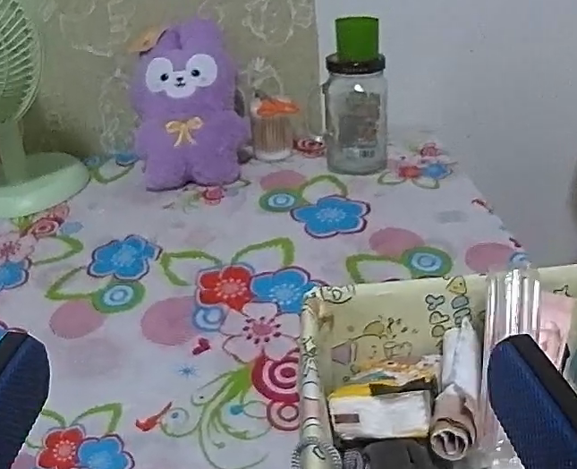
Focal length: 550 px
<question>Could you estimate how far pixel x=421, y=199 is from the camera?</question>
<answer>approximately 0.618 m</answer>
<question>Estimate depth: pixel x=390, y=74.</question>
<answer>approximately 0.767 m</answer>
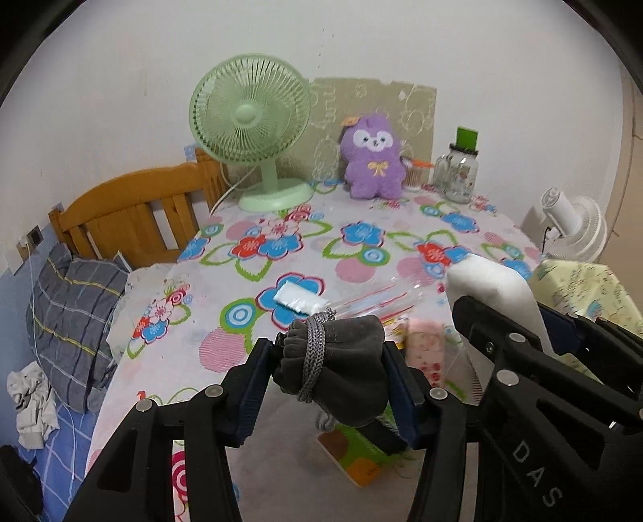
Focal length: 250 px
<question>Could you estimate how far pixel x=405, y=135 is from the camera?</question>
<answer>approximately 0.550 m</answer>
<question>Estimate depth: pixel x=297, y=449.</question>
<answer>approximately 0.169 m</answer>
